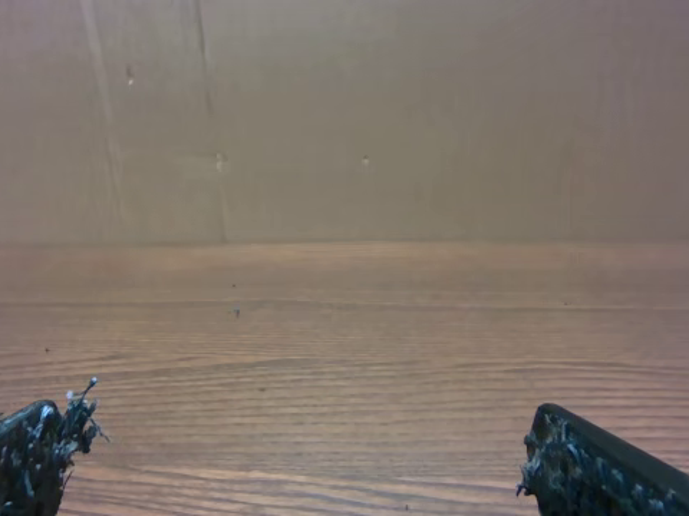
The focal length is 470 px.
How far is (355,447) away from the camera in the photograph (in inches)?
12.76

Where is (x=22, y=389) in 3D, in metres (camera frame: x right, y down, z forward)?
(-0.275, 0.113, 0.374)

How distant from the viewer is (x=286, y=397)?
0.367 m

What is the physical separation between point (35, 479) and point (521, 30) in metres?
0.599

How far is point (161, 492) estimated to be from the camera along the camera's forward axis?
28.9cm

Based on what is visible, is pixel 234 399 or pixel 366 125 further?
pixel 366 125

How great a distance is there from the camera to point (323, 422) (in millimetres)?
344

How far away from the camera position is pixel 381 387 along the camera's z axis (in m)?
0.379

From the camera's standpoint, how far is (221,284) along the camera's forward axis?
0.535 meters

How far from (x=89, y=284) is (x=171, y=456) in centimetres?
31.3

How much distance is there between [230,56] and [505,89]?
0.329m

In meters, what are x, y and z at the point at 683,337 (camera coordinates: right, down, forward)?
(0.301, 0.071, 0.439)

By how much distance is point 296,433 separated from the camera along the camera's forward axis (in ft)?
1.096

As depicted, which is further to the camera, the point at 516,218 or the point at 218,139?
the point at 516,218

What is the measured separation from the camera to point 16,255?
61.8 centimetres

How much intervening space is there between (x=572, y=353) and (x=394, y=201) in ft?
0.946

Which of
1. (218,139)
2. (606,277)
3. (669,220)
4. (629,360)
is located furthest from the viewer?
(669,220)
